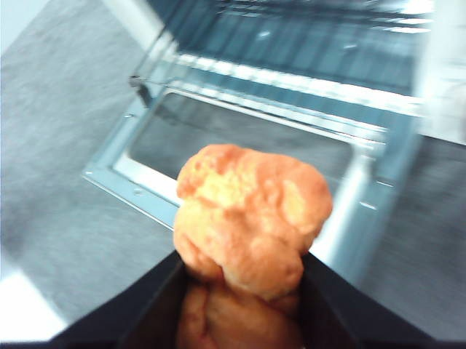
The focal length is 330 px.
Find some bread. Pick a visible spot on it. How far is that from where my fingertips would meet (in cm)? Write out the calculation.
Where the fingertips would meet: at (241, 252), depth ≈ 12.3 cm
Bread: at (253, 212), depth ≈ 9.8 cm
Forward = object depth − fingertip depth = 9.8 − 12.3 = -2.5 cm
Right of the fingertips ≈ 0.3 cm
Down from the fingertips ≈ -1.8 cm
Total distance = √(forward² + right² + down²) = √((-2.5)² + 0.3² + (-1.8)²) = 3.1 cm
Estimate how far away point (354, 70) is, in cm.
31.2
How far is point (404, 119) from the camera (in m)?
0.256
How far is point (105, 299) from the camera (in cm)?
32.8
